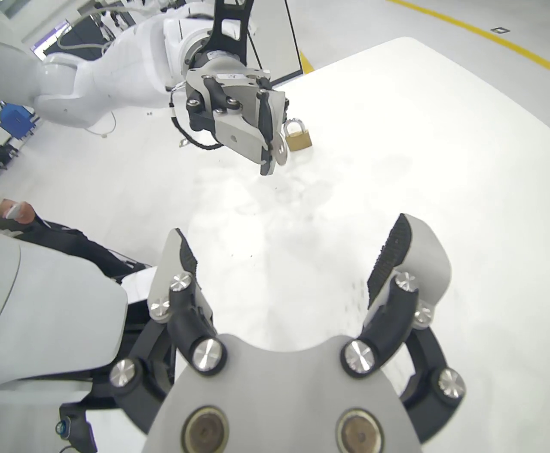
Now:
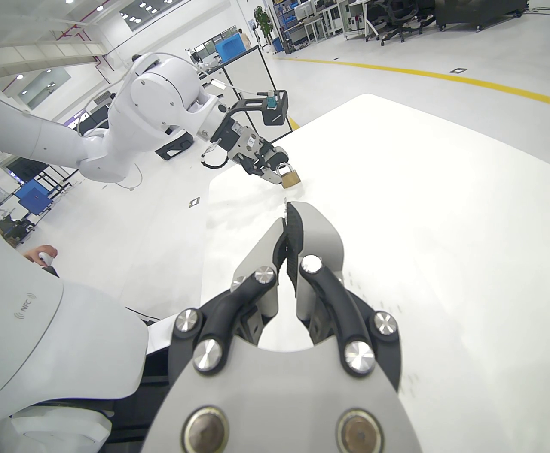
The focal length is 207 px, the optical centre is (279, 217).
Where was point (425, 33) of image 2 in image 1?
out of view
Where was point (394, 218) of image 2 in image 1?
[426, 217]
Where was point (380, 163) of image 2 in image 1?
[417, 138]
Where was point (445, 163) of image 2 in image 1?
[498, 155]
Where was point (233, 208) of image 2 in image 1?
[226, 166]
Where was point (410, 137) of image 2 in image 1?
[459, 109]
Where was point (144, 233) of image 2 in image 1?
[130, 171]
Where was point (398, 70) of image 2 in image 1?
[435, 14]
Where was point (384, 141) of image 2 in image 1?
[426, 107]
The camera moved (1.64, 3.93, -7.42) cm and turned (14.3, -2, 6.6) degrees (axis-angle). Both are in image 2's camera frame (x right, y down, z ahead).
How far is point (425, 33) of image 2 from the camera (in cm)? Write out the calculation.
Match in image 1: out of view, so can't triangulate
Depth by eye ≈ 303.9 cm
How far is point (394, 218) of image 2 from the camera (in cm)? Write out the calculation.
Match in image 1: (426, 217)
Lens distortion: small
With the camera's turn undone = (426, 217) rotated by (-14.3, 2, -6.6) degrees = (443, 252)
Shift in x = 443 - 394 = 49 px
Pixels from centre = 443 - 279 = 164 px
Depth = (focal length × move right - pixels from centre × move ahead) / shift = (207 × 1.64 - 164 × (-7.42)) / 49 = (339.48 - (-1216.88)) / 49 = 1556.36 / 49 = 31.8 cm
